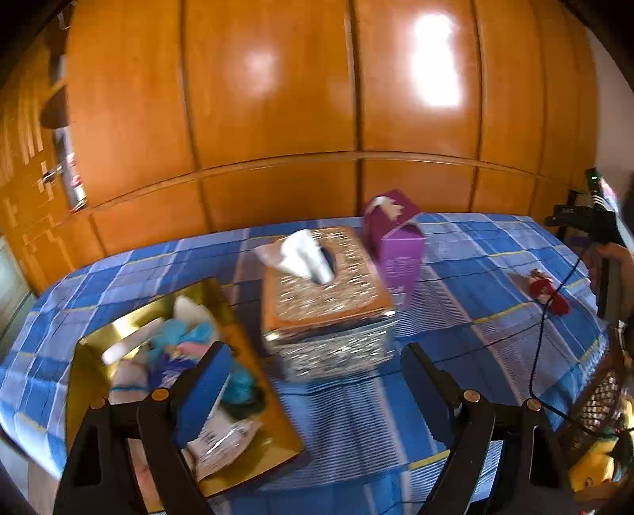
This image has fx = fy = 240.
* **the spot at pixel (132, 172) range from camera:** 17.0 inches
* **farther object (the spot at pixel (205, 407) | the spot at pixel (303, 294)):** the spot at pixel (303, 294)
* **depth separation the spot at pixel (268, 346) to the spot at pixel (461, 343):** 2.8 inches
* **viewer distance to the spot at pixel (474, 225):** 21.5 inches
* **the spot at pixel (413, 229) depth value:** 10.7 inches
